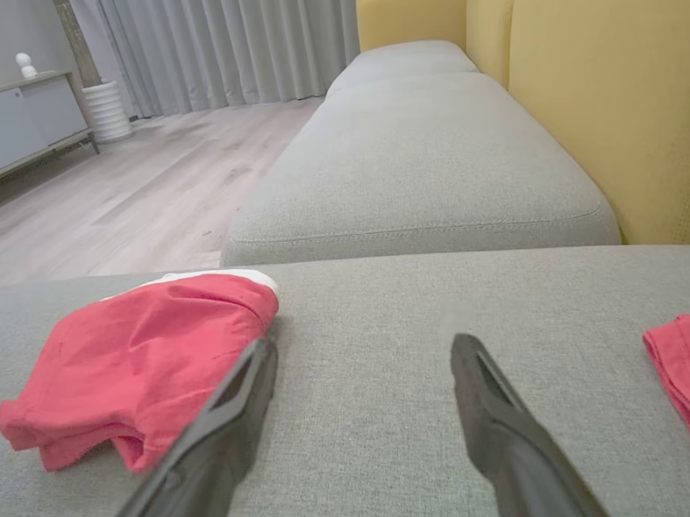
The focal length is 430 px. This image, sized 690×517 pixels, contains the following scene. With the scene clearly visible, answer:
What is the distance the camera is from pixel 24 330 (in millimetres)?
393

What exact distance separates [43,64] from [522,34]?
2.93 meters

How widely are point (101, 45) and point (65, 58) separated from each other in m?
0.38

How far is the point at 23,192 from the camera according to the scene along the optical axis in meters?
2.34

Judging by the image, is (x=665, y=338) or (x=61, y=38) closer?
(x=665, y=338)

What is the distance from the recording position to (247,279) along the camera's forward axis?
0.31 meters

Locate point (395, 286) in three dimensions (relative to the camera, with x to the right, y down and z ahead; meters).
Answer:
(0.044, 0.025, 0.374)

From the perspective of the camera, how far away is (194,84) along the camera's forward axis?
3.61 metres

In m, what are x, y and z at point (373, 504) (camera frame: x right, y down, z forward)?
(0.014, 0.120, 0.197)

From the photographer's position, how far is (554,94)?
905mm

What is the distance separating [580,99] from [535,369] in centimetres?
66.4

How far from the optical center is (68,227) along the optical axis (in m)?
1.76

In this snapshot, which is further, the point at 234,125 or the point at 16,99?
the point at 234,125

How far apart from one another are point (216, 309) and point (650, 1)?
0.62 metres

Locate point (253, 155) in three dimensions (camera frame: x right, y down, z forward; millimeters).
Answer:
(-457, -510, 2276)

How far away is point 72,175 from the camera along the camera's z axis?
2.48 meters

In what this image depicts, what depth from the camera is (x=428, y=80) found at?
1.31m

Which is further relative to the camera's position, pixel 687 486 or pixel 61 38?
pixel 61 38

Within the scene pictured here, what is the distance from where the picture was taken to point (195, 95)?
12.002 ft

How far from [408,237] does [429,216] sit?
39mm

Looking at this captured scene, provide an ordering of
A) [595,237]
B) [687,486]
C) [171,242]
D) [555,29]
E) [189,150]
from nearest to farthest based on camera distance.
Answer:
[687,486]
[595,237]
[555,29]
[171,242]
[189,150]

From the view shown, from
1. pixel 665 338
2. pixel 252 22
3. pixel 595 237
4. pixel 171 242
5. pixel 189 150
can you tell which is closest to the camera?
pixel 665 338

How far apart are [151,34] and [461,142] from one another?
3.53 meters
